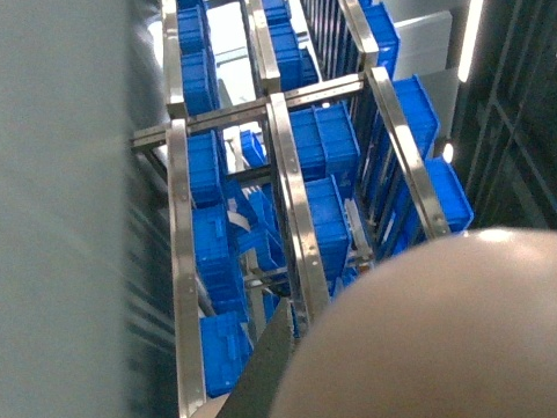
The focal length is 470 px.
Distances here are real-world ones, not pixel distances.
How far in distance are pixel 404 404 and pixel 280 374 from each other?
4.2cm

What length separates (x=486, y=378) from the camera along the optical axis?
63 millimetres

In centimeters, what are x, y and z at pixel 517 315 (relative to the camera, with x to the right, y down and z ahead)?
(3.5, 1.5, 6.7)

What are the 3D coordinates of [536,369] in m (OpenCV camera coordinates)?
(0.035, 0.022, 0.062)

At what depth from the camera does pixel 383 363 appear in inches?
2.74

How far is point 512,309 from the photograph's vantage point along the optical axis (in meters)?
0.068

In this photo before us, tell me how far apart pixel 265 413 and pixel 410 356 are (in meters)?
0.045

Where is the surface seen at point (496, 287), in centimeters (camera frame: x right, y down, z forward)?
(3.3, 1.2, 7.0)

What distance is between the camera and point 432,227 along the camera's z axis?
1903 millimetres

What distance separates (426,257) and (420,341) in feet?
0.053

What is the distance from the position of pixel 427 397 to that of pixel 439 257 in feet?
0.079

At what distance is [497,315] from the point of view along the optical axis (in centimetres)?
6.8

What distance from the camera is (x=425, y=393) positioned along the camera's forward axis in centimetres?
6.5

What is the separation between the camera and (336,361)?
75 mm

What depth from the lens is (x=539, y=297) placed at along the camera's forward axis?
0.223 ft

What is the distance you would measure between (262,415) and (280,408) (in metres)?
0.026

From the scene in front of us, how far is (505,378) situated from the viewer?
0.205 feet
